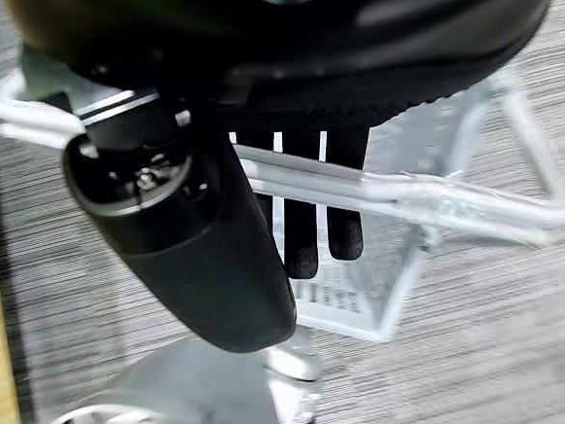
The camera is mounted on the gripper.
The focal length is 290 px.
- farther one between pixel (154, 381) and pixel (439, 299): pixel (439, 299)
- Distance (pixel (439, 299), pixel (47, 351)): 833 mm
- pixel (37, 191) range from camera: 669 mm
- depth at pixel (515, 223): 141 mm
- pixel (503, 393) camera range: 553 mm
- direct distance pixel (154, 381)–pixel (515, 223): 234 mm
